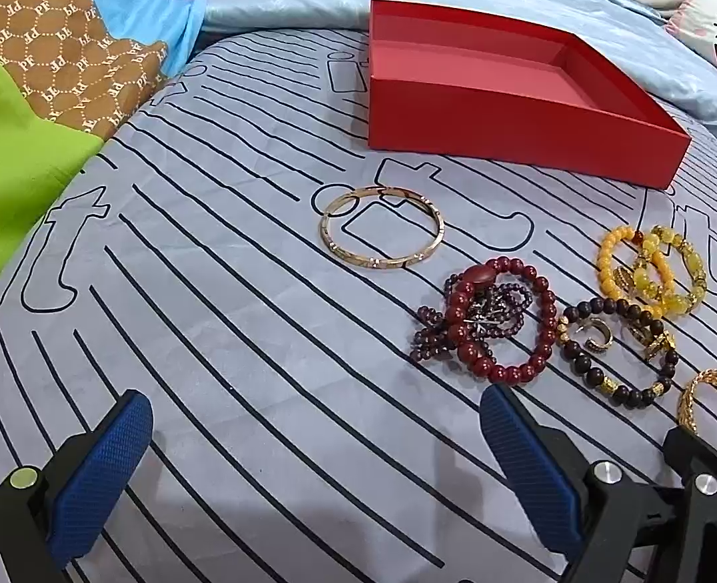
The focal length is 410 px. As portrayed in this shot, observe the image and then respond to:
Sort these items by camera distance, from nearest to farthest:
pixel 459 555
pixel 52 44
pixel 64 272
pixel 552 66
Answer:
pixel 459 555, pixel 64 272, pixel 52 44, pixel 552 66

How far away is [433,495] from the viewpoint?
128 mm

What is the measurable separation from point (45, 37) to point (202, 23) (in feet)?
0.66

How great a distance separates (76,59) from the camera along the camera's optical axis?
27.2cm

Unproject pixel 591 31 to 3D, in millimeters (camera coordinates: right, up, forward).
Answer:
(369, 381, 455)

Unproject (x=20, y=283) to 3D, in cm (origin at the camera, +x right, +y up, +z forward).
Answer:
(-17.9, 0.2, 16.5)

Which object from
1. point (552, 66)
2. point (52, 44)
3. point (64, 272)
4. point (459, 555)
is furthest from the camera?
point (552, 66)

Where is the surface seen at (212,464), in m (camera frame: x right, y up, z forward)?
(-0.050, -0.062, 0.129)

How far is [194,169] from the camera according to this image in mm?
229

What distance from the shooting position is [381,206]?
216 mm

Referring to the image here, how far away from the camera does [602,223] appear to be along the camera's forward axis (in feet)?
0.72

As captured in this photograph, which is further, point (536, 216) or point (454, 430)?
point (536, 216)

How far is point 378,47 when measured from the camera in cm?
37.1

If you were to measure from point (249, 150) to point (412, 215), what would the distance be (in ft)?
0.37

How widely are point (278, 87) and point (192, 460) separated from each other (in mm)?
286

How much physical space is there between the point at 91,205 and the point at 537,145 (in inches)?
11.03

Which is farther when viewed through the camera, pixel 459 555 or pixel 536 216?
pixel 536 216

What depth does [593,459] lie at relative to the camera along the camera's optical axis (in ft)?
0.44

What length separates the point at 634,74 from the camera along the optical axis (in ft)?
1.26

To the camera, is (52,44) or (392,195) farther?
(52,44)

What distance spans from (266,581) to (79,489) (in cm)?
7.2

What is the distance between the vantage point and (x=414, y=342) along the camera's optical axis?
0.17 m

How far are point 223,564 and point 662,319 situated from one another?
23.3 cm
